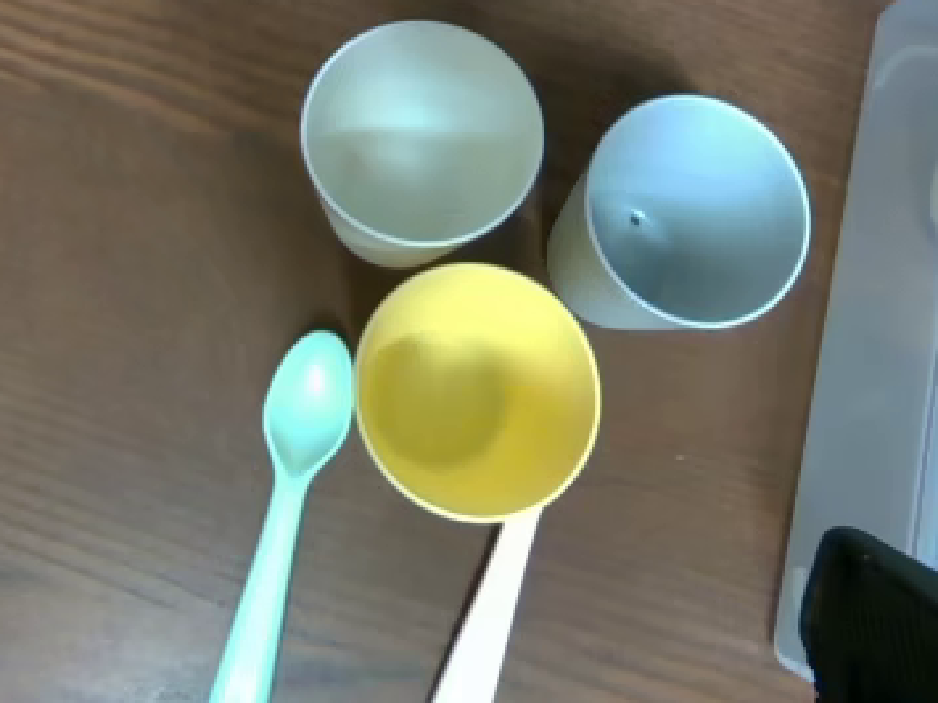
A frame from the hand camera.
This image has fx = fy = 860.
What sign is the spoon @ (x=310, y=397)'s horizontal offset from centre if leftward counts as positive, negative or positive? positive
Suppose the spoon @ (x=310, y=397) gets flicked horizontally so it leaves the picture as soon as possible. Does it go left or right? left
